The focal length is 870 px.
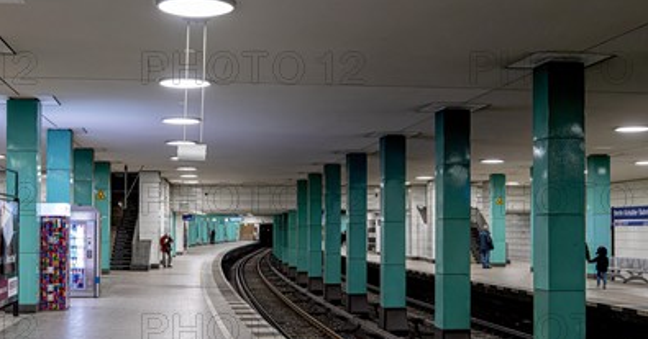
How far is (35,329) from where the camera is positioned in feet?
46.0

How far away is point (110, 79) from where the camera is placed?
13661 mm

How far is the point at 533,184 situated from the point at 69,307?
10428 mm

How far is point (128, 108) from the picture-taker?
17.2 meters

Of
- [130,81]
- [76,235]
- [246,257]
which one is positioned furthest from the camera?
[246,257]

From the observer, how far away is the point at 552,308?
40.5 ft

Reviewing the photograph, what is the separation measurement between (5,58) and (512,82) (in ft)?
25.3

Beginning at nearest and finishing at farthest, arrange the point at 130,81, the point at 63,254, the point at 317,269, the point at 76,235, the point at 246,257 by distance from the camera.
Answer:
the point at 130,81
the point at 63,254
the point at 76,235
the point at 317,269
the point at 246,257

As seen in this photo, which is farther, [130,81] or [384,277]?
[384,277]

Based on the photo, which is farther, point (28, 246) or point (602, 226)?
point (602, 226)

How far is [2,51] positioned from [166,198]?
32.1 meters

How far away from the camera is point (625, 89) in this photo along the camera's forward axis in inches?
576

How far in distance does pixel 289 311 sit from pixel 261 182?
1611 cm

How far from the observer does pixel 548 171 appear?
12186 mm

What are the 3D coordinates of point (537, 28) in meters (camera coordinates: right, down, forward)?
(2.51, -1.66, 10.28)

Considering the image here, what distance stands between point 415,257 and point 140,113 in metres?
32.0

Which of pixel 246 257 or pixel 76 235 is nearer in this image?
pixel 76 235

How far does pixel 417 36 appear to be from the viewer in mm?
10644

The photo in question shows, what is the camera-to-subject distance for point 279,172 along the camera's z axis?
36.7 m

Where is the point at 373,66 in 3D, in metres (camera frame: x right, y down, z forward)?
(0.71, -1.49, 12.55)

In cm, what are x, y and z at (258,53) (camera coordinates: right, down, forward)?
(-88, -156, 1159)

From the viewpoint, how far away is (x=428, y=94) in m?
15.2

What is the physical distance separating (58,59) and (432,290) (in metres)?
23.1
